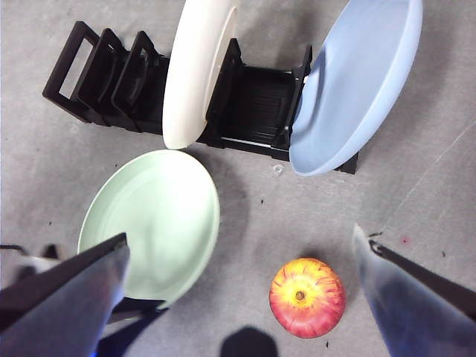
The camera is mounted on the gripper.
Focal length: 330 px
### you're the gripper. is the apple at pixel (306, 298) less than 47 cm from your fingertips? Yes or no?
yes

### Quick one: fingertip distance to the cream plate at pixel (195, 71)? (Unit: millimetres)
The cream plate at pixel (195, 71) is 189 mm away.

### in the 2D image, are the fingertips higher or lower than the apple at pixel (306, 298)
The fingertips are higher in the 2D image.

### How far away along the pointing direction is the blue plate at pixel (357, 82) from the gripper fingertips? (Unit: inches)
Looks like 8.2 in.

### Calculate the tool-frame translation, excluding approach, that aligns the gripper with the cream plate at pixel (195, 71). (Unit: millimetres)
The in-plane displacement from the gripper axis to the cream plate at pixel (195, 71) amounts to 40 mm to the left and 54 mm up.

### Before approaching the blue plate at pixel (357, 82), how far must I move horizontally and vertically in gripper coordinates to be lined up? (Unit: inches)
The alignment correction needed for the blue plate at pixel (357, 82) in the end effector's frame is 4.2 in to the right and 1.6 in up.

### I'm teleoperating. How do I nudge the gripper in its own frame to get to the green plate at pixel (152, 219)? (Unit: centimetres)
Using the gripper's own axes, the move from the fingertips to the green plate at pixel (152, 219) is 11.6 cm to the left, 13.2 cm down and 26.5 cm forward.

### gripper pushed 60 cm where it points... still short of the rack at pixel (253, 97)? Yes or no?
no

